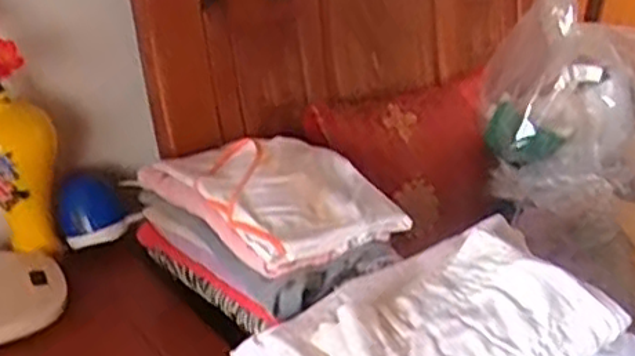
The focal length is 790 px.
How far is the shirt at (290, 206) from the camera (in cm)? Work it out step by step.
Edges: (137, 173), (411, 227)
Real span ≈ 29.7 cm
Apparent span = √((411 − 137)² + (227 − 173)²) = 279 px
Depth = focal length × real span / apparent span = 790 × 29.7 / 279 = 84.1 cm
